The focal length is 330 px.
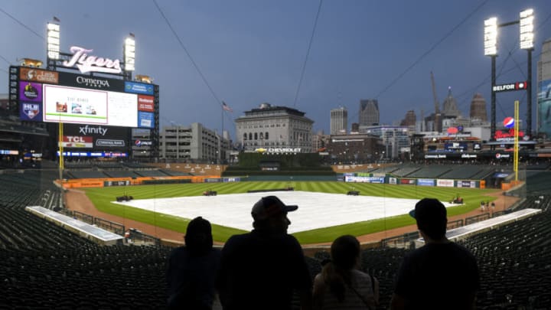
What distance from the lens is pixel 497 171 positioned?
58031 millimetres

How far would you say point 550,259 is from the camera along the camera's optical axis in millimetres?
10125

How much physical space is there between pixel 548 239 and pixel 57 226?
2589 cm

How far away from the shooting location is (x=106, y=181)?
58.2 m

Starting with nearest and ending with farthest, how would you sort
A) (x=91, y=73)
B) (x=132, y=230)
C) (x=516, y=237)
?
(x=516, y=237)
(x=132, y=230)
(x=91, y=73)

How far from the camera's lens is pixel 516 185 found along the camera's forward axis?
4303cm

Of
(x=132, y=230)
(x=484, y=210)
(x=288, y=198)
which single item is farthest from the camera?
(x=288, y=198)

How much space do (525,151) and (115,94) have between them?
7962cm

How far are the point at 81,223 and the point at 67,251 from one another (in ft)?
30.0

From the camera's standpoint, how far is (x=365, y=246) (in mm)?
20469

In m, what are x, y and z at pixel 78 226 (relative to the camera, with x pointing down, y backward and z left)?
(4.40, -20.67, 12.19)

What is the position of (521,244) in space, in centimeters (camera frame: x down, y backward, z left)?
(383, -1430, -1053)

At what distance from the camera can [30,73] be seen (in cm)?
5803

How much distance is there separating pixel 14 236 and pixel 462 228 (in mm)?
24815

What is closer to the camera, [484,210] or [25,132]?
[484,210]

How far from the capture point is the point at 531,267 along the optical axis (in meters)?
9.20

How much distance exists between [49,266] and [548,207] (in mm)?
33363

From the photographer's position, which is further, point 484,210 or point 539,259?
point 484,210

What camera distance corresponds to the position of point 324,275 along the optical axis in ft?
9.29

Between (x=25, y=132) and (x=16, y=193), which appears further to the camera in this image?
(x=25, y=132)

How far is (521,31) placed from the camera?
62125mm

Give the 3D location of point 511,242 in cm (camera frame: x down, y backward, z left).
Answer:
(396, -1516, -1071)

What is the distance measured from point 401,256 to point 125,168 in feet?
227
